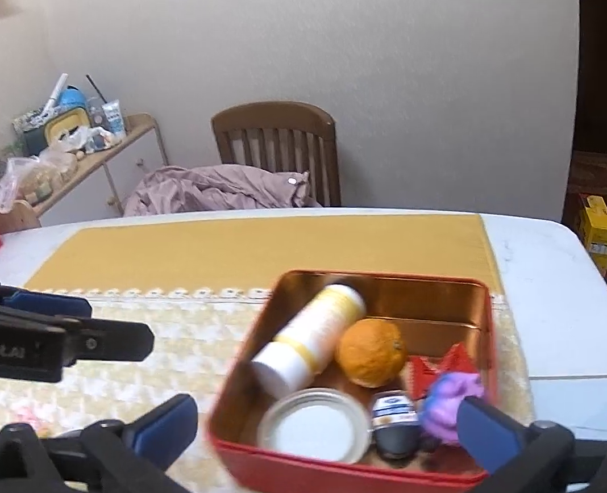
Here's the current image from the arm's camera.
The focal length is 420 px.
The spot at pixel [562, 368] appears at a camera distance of 31.1 cm.
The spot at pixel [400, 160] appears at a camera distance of 123.4 cm.
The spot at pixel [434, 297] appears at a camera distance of 35.3 cm.
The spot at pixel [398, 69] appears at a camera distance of 108.8 cm.
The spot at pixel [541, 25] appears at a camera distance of 91.6 cm.
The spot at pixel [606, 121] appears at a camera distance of 229.0 cm.
